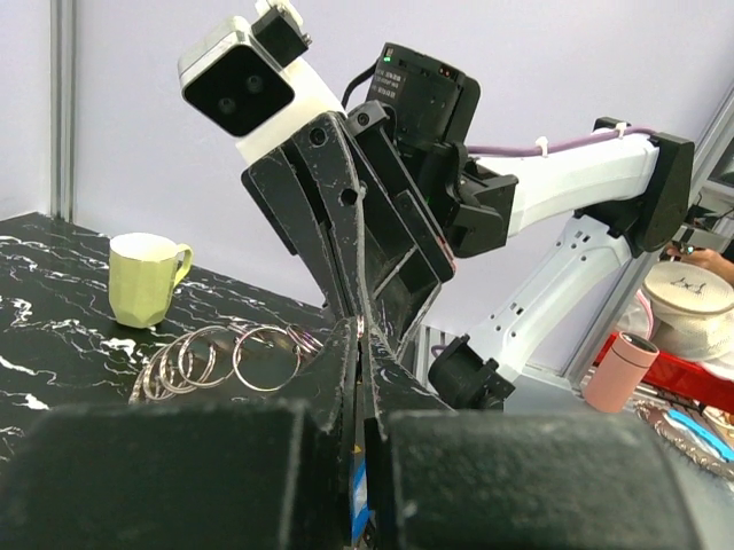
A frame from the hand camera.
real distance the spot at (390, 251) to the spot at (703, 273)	977 millimeters
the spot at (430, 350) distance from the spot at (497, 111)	406 millimeters
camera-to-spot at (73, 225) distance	814 millimeters
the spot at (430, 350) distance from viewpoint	783 millimeters
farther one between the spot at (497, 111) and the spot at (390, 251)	the spot at (497, 111)
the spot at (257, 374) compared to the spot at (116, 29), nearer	the spot at (257, 374)
